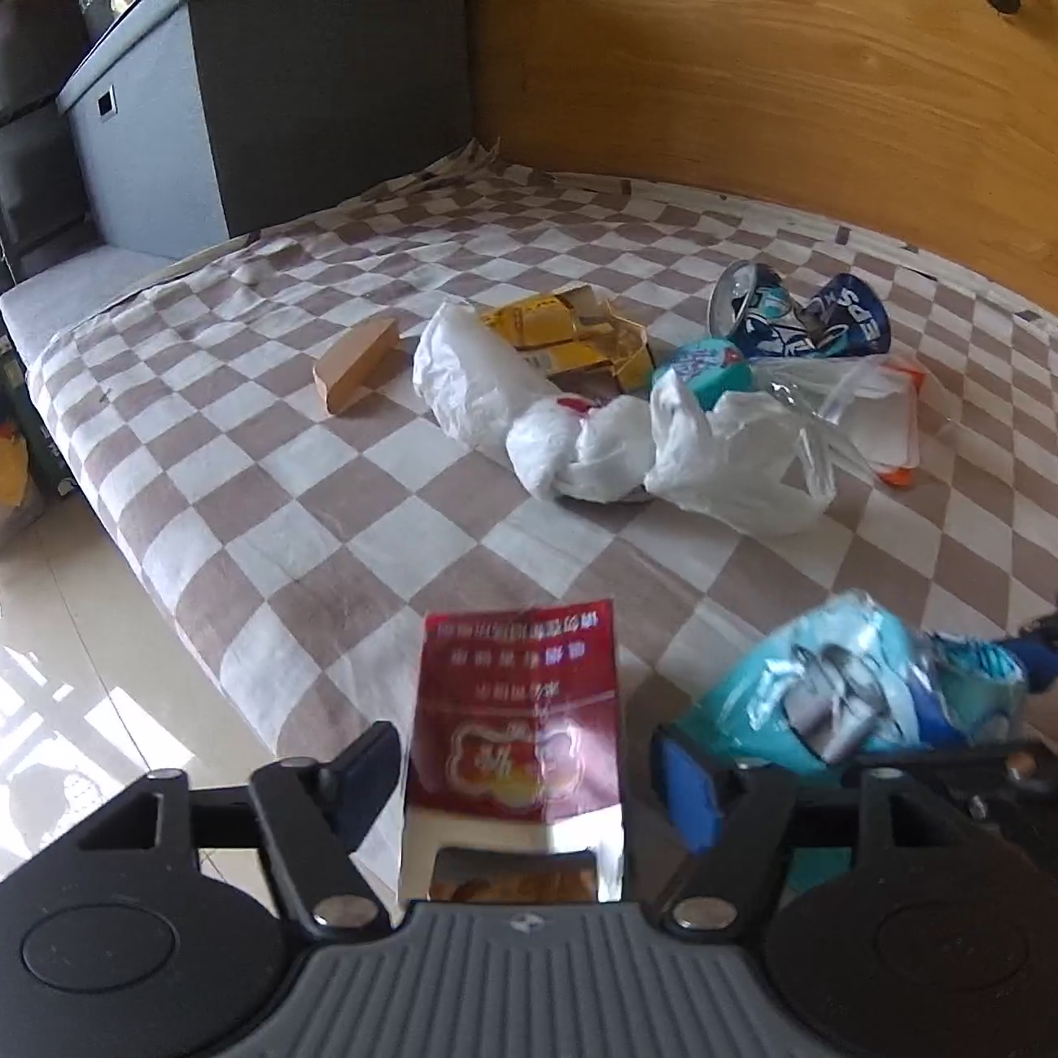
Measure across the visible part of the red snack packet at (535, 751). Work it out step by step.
Physical size ≈ 4.7 cm
Endpoints: (410, 756), (619, 749)
Size in the image = √((619 - 410)² + (756 - 749)²) = 209 px
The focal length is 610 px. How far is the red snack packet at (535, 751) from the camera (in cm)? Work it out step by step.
Depth = focal length · physical size / size in the image = 610 · 4.7 / 209 = 13.7 cm
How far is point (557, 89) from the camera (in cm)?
52.4
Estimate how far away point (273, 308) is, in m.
0.40
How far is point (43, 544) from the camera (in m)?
1.07
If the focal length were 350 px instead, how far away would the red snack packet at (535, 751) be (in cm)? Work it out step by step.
Depth = focal length · physical size / size in the image = 350 · 4.7 / 209 = 7.9 cm
